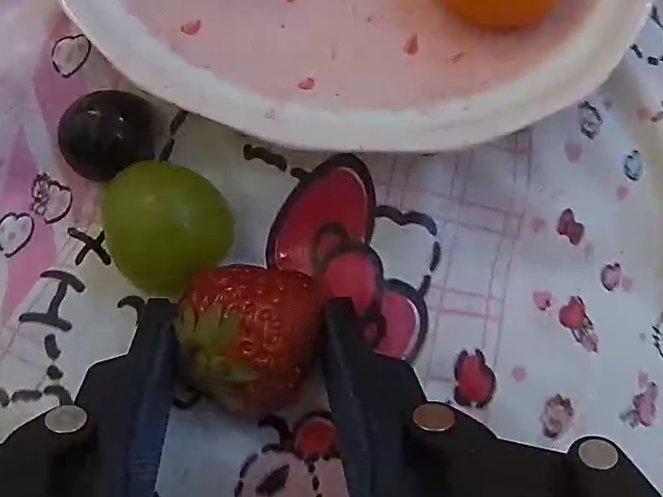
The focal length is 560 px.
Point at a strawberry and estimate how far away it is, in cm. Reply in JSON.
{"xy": [251, 337], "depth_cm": 10.6}
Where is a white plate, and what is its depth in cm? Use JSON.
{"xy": [318, 108], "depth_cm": 13.4}
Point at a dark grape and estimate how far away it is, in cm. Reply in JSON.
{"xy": [107, 139], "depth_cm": 14.0}
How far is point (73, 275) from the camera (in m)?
0.138
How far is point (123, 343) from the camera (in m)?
0.125
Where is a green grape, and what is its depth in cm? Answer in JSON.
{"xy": [167, 231], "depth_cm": 12.3}
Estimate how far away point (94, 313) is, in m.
0.130
